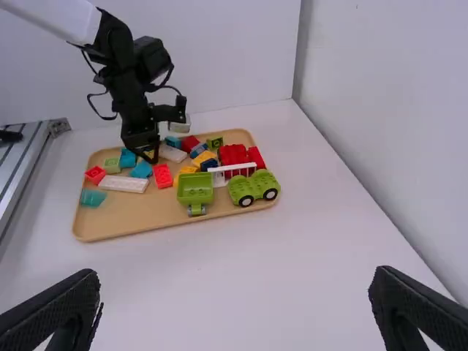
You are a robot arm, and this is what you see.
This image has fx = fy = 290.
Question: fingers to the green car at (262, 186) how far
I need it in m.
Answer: Approximately 0.447 metres.

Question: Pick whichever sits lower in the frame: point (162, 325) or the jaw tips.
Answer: Point (162, 325).

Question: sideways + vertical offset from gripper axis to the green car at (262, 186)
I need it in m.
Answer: Right 0.048 metres, down 0.175 metres.

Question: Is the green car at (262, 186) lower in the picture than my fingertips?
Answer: No.

